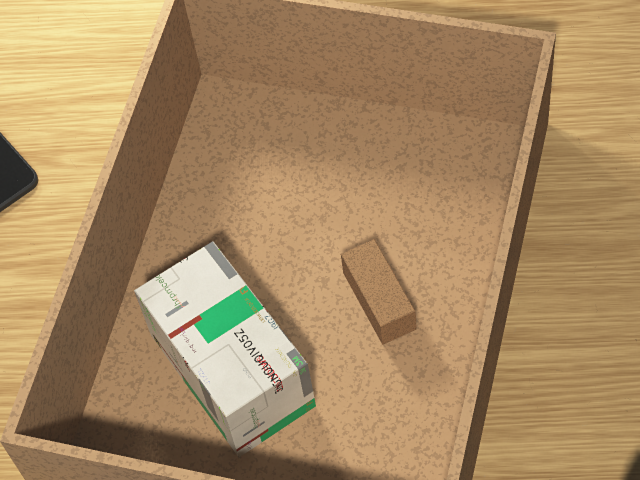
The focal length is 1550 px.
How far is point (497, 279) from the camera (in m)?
1.058
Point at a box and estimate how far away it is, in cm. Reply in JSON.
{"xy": [226, 348], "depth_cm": 109.5}
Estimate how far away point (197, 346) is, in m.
1.098
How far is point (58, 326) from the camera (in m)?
1.075
